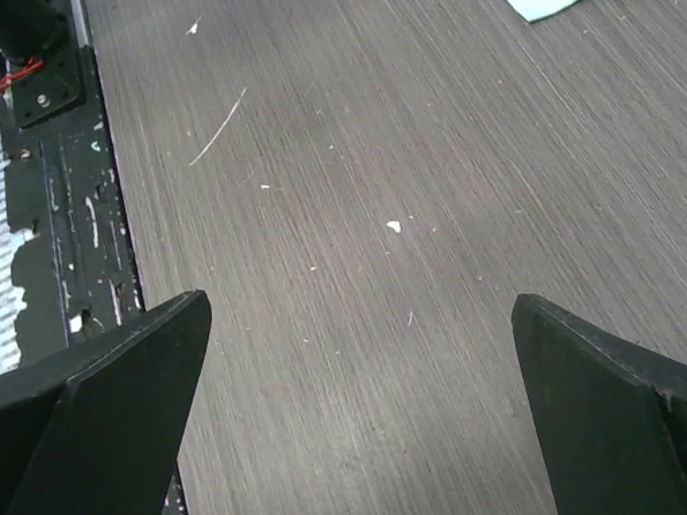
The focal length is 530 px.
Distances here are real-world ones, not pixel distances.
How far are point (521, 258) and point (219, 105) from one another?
273 mm

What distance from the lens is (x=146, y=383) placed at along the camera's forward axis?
113mm

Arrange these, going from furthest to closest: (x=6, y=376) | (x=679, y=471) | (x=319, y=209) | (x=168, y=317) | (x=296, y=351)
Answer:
(x=319, y=209), (x=296, y=351), (x=168, y=317), (x=6, y=376), (x=679, y=471)

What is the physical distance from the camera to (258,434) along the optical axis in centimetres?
34.1

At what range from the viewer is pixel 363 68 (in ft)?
1.35

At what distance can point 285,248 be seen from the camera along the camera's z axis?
379 mm

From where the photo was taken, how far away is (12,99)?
1.654ft

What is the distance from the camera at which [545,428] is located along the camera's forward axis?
124 mm

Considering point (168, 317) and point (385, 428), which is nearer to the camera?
point (168, 317)

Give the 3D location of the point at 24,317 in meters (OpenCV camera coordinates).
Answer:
(-0.247, 0.046, 0.421)

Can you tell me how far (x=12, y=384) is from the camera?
8.6cm

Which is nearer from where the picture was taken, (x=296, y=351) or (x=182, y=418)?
(x=182, y=418)

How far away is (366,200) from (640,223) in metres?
0.18

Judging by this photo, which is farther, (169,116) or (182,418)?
(169,116)

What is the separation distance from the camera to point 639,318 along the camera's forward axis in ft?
0.98

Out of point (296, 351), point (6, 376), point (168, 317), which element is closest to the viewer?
point (6, 376)

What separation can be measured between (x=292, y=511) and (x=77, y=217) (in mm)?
290

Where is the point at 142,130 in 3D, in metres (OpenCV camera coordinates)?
(-0.172, -0.109, 0.456)

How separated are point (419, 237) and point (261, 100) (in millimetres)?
181

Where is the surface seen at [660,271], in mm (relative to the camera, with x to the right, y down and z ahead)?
(187, 8, 302)

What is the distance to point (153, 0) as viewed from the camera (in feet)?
1.67

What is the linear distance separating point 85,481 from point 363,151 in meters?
0.32

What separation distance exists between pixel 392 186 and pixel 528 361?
24.7 centimetres
